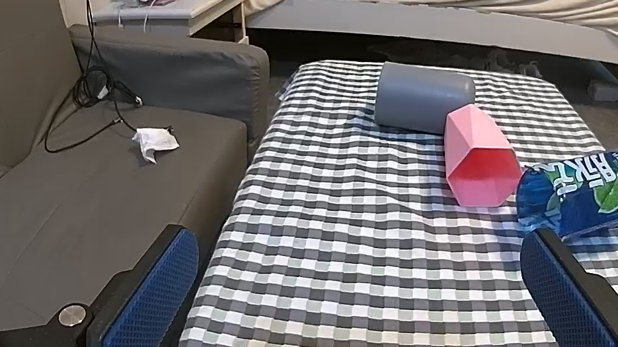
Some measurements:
If a text caption were centered exactly between the bottle at (591,192) and the pink hexagonal cup, on which side of the caption would the pink hexagonal cup be: right or left? Answer: left
Suppose the pink hexagonal cup and a cup placed at the exact middle of the image trade positions. Which way does the cup travel, left or right? Answer: right
In OpenGL-style texture coordinates with v = 0 at the bottom of the image, which has the smaller v, the pink hexagonal cup or the grey cylinder at (414,97)? Answer: the pink hexagonal cup
Mirror this picture across its horizontal midline: is the bottle at (591,192) now left or right of centre? Answer: right
If a waterline drawn on the image rose steadily from its bottom edge, which of the pink hexagonal cup or the grey cylinder at (414,97) would it reach first? Answer: the pink hexagonal cup
